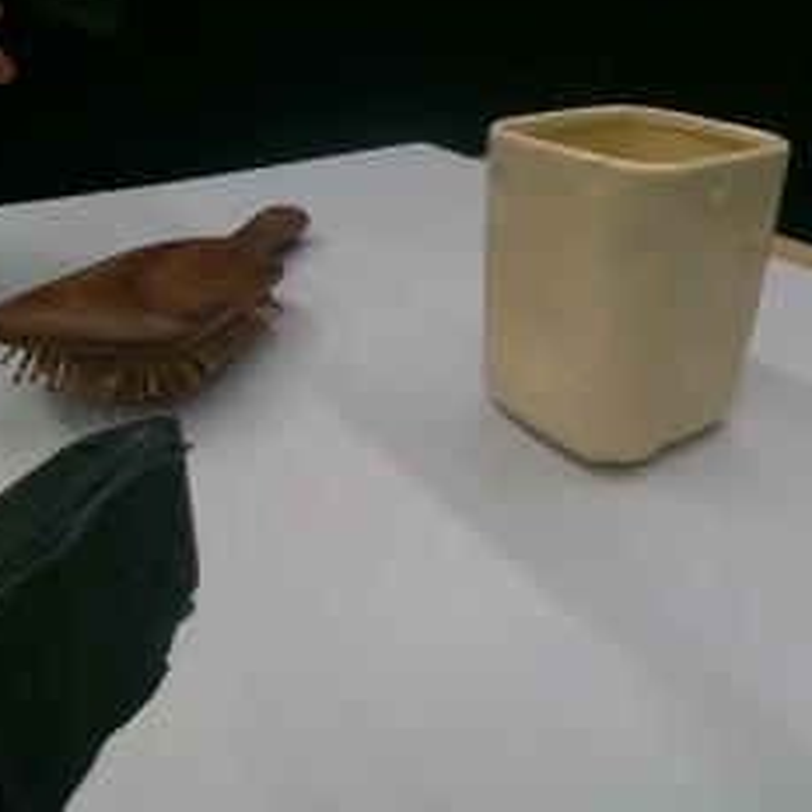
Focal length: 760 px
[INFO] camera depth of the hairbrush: 269 millimetres
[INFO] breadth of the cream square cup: 98 millimetres
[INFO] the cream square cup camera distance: 217 millimetres
